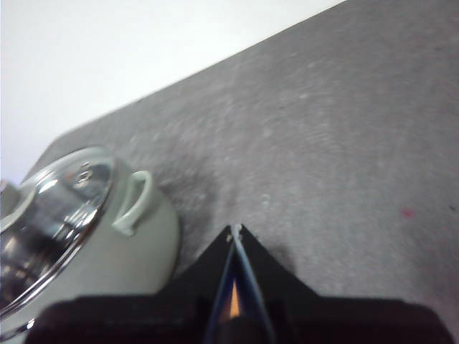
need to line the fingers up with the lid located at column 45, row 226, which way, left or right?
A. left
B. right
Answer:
A.
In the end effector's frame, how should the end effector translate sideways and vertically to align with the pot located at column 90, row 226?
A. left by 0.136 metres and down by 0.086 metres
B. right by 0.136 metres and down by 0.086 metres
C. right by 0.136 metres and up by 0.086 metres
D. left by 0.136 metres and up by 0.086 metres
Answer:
A.
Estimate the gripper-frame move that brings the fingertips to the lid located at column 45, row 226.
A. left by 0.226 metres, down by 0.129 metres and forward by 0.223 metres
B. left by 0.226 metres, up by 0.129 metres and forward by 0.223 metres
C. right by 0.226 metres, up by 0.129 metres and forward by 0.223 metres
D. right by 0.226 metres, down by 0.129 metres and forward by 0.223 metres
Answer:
A.
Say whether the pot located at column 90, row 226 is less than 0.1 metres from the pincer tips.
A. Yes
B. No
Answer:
B.
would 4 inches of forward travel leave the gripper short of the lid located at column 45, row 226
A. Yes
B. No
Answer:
A.
